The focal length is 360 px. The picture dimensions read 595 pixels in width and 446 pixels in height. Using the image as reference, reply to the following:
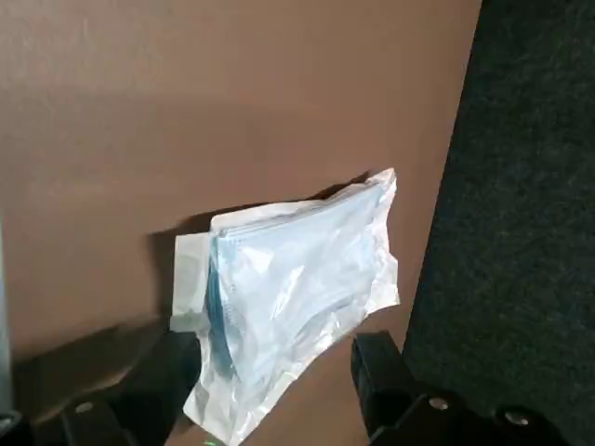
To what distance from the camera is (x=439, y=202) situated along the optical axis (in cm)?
63.2

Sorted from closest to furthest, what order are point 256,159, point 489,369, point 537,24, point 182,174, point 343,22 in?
point 182,174, point 256,159, point 343,22, point 537,24, point 489,369

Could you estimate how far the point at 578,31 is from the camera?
0.496 metres

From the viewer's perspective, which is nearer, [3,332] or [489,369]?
[3,332]

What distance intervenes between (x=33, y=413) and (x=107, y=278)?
5.9 cm

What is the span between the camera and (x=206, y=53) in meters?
0.166

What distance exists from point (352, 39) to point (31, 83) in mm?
215

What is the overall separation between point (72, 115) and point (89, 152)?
14mm

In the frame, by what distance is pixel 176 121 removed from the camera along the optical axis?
0.162 metres

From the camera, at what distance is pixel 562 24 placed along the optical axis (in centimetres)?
50.3

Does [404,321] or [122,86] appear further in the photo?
[404,321]

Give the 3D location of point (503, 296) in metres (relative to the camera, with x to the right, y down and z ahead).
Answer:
(0.339, 0.117, 0.595)

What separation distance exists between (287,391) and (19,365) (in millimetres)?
239

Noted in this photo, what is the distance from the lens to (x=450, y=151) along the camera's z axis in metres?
0.608

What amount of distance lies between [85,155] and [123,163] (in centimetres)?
1.5

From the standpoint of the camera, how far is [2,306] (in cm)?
12.4

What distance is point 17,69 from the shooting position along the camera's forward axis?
0.367ft

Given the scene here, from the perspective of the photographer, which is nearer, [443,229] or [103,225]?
[103,225]

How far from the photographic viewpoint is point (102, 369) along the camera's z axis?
0.540ft

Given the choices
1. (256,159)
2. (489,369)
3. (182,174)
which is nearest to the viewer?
(182,174)

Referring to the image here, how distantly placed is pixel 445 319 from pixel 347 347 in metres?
0.308

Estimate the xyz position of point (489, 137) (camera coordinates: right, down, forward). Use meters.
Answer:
(0.303, -0.144, 0.573)

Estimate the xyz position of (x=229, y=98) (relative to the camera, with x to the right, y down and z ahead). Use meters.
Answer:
(-0.036, -0.066, 0.184)
